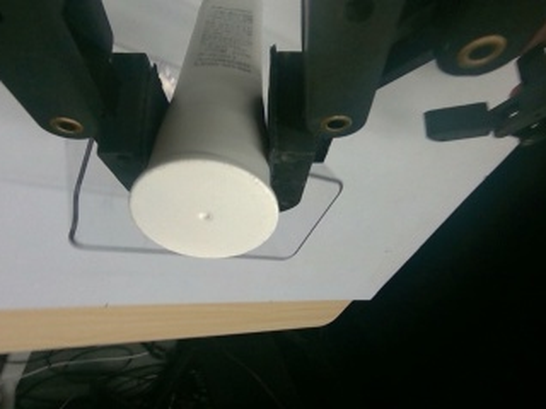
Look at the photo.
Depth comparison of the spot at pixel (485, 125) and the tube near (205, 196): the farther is the spot at pixel (485, 125).
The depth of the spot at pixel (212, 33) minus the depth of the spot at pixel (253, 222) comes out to 30 mm.
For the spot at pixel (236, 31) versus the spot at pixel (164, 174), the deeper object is the spot at pixel (236, 31).
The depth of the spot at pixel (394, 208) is 439 mm.
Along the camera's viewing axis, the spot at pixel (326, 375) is 1291 mm out.
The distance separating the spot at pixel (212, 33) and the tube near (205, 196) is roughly 61 mm.
